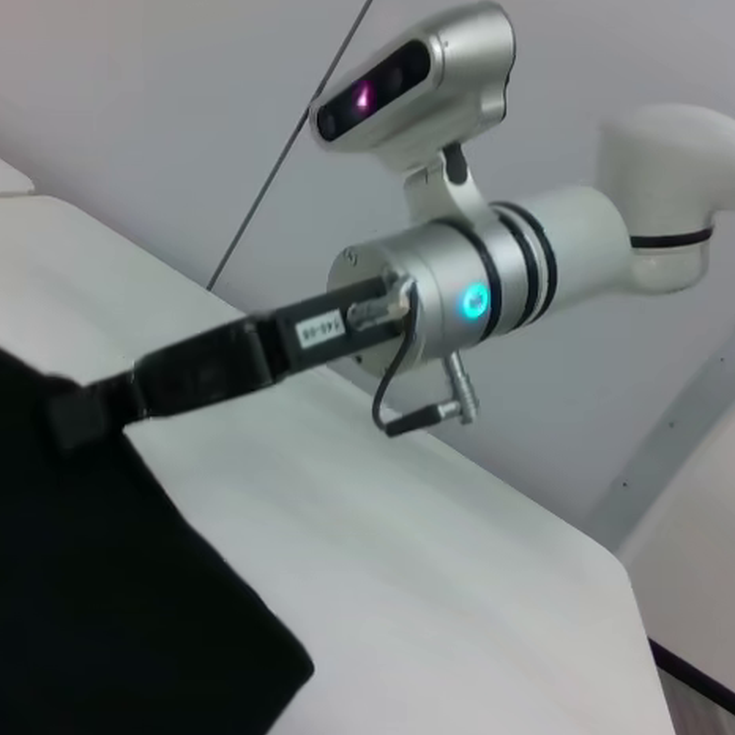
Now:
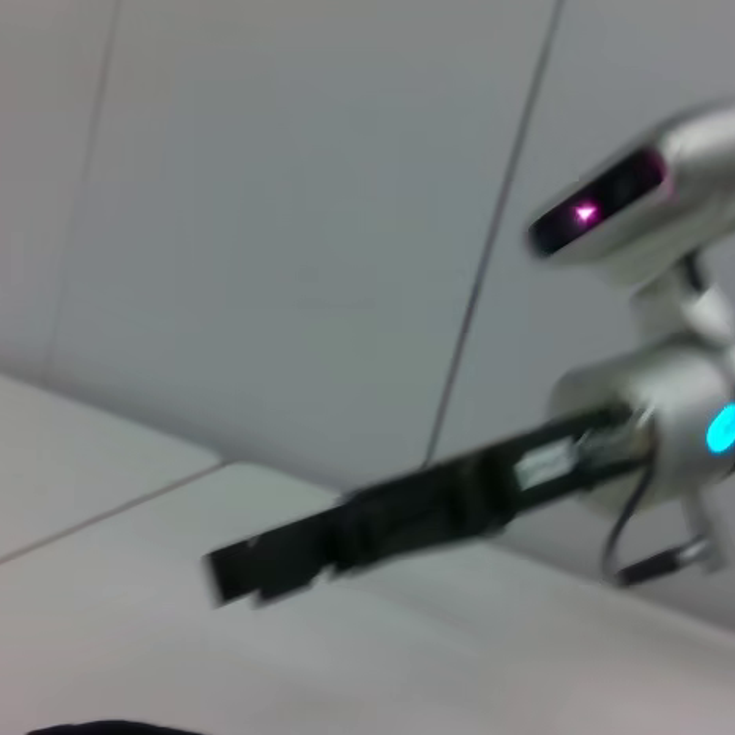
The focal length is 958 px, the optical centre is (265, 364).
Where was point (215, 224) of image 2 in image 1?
out of view
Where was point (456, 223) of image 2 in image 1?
[319, 17]
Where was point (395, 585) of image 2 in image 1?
[171, 336]
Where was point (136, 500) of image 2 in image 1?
out of view
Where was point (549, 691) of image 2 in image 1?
[278, 445]
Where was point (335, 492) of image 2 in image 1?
[138, 249]
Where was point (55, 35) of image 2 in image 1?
out of view
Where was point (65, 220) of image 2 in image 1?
out of view
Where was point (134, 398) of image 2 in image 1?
out of view
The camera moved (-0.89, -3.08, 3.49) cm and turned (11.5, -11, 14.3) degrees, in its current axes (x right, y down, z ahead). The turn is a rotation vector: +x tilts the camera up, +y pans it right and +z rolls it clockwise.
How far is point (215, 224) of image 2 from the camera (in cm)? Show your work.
In image 1: out of view, so can't triangulate
Depth ~ 87.1 cm
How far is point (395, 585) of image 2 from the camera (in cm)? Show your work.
In image 1: (171, 336)
Lens distortion: small
Corrected for the turn = (171, 336) rotated by (-11.5, 11, -14.3) degrees = (374, 530)
Shift in y = 530 - 585 = -55 px
Pixels from centre = 530 - 364 = 166 px
Depth = (focal length * move down - pixels from centre * move ahead) / shift = (958 * (-3.08) - 166 * 3.49) / (-55) = (-2950.64 - 579.34) / (-55) = -3529.98 / (-55) = 64.2 cm
